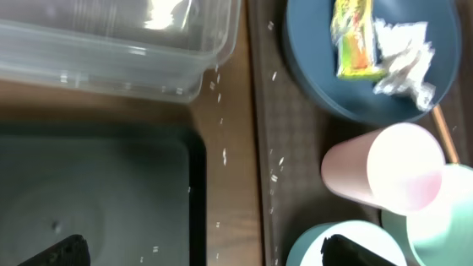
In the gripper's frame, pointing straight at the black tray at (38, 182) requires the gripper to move down.
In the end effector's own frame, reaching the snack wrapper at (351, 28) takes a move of 16.4 centimeters to the right, 6.3 centimeters up and 26.4 centimeters forward.
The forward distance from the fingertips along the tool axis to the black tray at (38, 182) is 14.2 centimeters.
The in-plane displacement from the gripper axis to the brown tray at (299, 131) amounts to 10.5 centimeters to the right and 4.1 centimeters down.
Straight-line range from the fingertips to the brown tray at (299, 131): 24.2 centimeters.
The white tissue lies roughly 33.9 centimeters from the fingertips.
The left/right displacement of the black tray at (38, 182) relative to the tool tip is 15.3 centimeters to the left.
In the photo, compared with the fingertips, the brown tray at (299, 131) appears higher.
